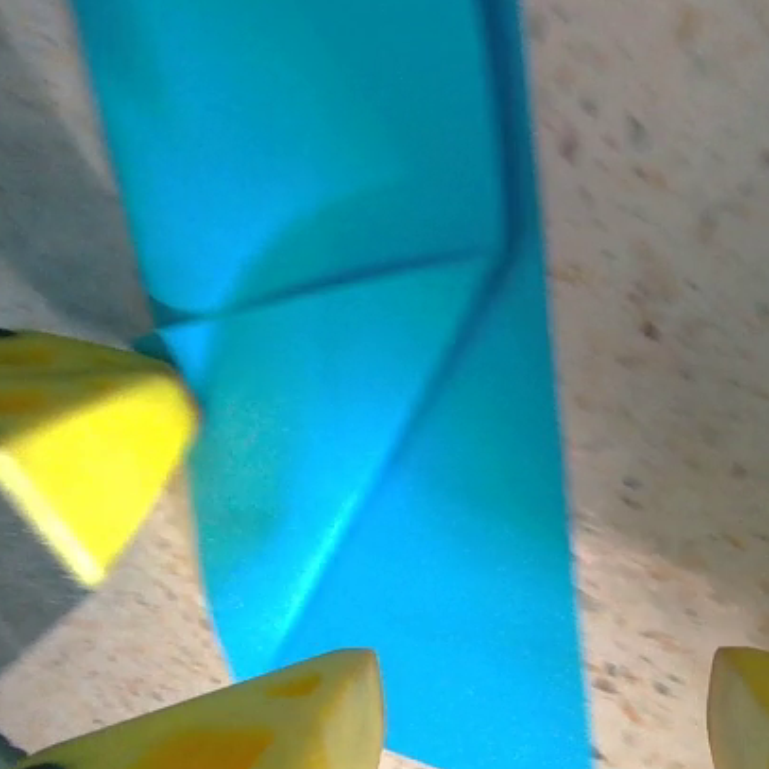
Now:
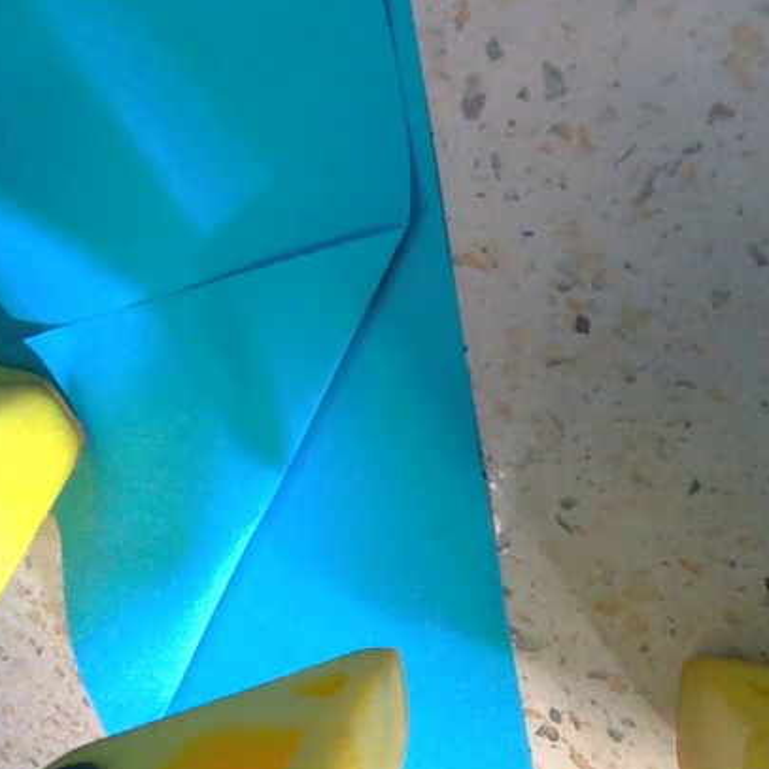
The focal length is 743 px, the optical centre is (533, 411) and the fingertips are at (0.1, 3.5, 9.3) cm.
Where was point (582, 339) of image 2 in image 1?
[651, 343]
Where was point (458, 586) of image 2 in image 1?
[534, 552]
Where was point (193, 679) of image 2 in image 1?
[302, 630]
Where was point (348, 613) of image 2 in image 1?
[439, 572]
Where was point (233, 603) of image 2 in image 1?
[342, 562]
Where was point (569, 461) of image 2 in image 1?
[634, 446]
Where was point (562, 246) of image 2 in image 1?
[637, 266]
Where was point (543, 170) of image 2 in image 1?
[624, 204]
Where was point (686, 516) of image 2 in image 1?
[730, 497]
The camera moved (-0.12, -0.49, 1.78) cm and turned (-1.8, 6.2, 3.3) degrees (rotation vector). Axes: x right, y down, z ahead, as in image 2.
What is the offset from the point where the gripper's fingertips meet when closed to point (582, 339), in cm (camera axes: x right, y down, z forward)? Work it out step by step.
In image 1: (651, 343)
Lens distortion: small
With the camera's turn undone = (651, 343) rotated by (1.8, -6.2, -3.3) degrees = (565, 316)
Parallax in y = 316 - 339 = -23 px
Pixels from centre = 316 - 411 = -95 px
Depth = (focal length * move down - pixels from centre * move ahead) / parallax = (743 * (-0.49) - (-95) * 1.78) / (-23) = (-364.07 - (-169.1)) / (-23) = -194.97 / (-23) = 8.5 cm
Right of the camera = (x - centre x) * depth / focal length = (582 - 533) * 8.5 / 743 = 0.6 cm
Down from the camera = (y - centre y) * depth / focal length = (339 - 411) * 8.5 / 743 = -0.8 cm
Offset = (right, down, depth) - fingertips = (0.6, -0.8, 8.5) - (0.1, 3.5, 9.3) = (0.5, -4.3, -0.8) cm
Between the fingers? no
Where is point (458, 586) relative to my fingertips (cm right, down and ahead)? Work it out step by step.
In image 1: (534, 552)
Lens distortion: small
With the camera's turn undone = (534, 552) rotated by (1.8, -6.2, -3.3) degrees = (461, 531)
Parallax in y = 531 - 586 = -55 px
Pixels from centre = 531 - 411 = 120 px
Depth = (focal length * move down - pixels from centre * move ahead) / parallax = (743 * (-0.49) - 120 * 1.78) / (-55) = (-364.07 - 213.6) / (-55) = -577.67 / (-55) = 10.5 cm
Right of the camera = (x - centre x) * depth / focal length = (458 - 533) * 10.5 / 743 = -1.1 cm
Down from the camera = (y - centre y) * depth / focal length = (586 - 411) * 10.5 / 743 = 2.5 cm
Offset = (right, down, depth) - fingertips = (-1.1, 2.5, 10.5) - (0.1, 3.5, 9.3) = (-1.2, -1.0, 1.2) cm
Between the fingers? no
